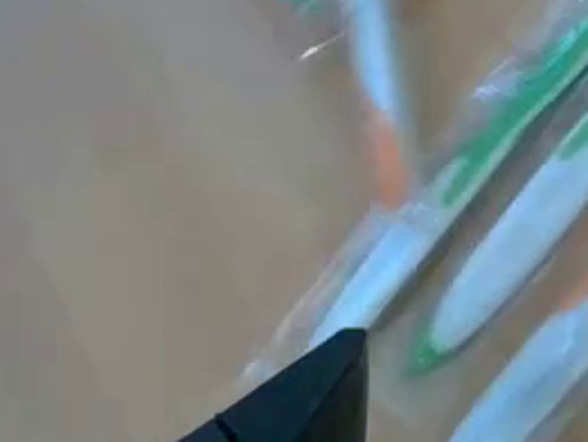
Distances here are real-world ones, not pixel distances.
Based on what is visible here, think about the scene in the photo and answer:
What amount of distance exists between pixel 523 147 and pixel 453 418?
0.07 metres

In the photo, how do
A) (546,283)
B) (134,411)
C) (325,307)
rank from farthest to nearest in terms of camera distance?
1. (134,411)
2. (325,307)
3. (546,283)

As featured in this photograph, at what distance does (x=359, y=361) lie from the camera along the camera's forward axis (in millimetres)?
94

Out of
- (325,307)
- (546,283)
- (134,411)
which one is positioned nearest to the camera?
(546,283)

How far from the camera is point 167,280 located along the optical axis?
0.20 m

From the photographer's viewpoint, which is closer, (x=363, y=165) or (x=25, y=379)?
(x=363, y=165)

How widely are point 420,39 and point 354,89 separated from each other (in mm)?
21

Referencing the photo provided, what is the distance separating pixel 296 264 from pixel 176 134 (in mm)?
53

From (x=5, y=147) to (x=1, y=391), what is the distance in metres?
0.07

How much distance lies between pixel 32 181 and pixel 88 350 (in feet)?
0.18

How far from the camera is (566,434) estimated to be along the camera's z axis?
0.15 m

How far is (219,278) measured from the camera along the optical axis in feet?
0.65

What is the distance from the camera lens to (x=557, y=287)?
6.18 inches

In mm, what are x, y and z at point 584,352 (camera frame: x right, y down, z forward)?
(63, 29, 149)

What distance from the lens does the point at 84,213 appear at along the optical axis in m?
0.22

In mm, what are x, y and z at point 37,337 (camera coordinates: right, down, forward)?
(-71, 33, 220)

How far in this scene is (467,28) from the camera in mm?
180

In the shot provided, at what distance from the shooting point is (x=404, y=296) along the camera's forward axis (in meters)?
0.17

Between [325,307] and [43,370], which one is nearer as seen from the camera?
[325,307]

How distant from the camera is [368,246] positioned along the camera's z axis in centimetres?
17.5

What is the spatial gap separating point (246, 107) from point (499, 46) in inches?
2.76

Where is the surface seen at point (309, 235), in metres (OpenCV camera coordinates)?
(0.005, 0.004, 0.189)

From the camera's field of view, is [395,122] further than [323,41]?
No
